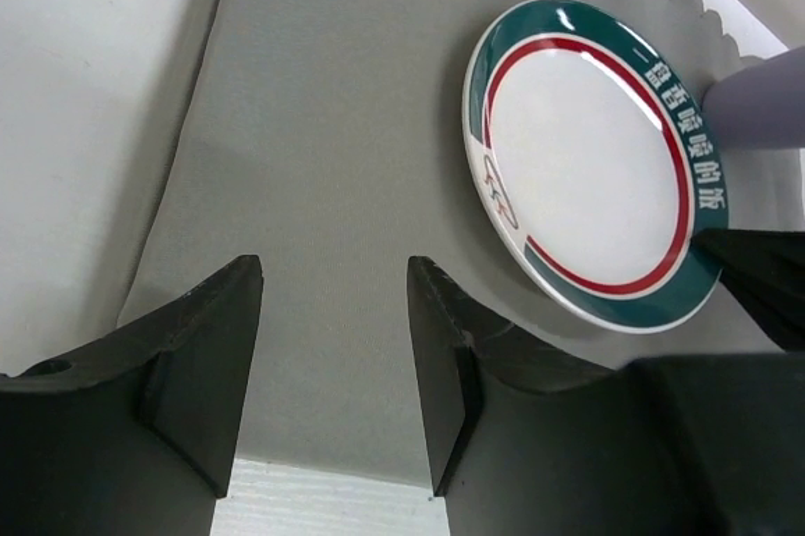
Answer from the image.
the plate seen at column 598, row 160 fingertip range:
0.25 m
